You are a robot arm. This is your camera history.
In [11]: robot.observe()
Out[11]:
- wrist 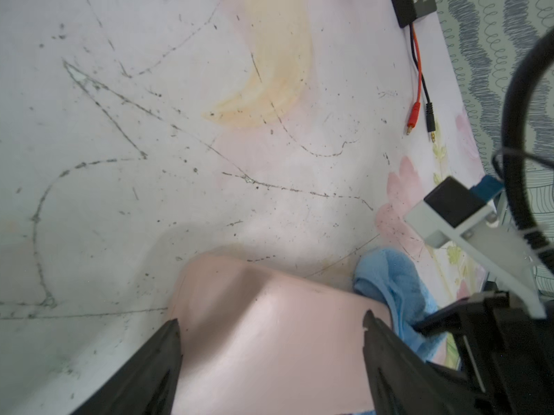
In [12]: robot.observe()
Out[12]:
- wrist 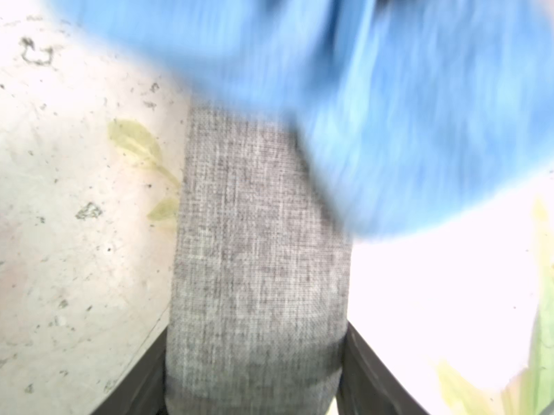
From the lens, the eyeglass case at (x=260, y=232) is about 6.5 centimeters away.
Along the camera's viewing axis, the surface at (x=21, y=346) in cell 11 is 9.2 centimeters out.
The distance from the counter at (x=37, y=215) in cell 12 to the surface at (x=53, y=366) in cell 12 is 5.6 centimeters.
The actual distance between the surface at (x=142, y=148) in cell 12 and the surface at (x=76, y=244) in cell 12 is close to 4.5 centimeters.
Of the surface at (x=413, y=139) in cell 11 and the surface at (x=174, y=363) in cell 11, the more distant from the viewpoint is the surface at (x=413, y=139) in cell 11.
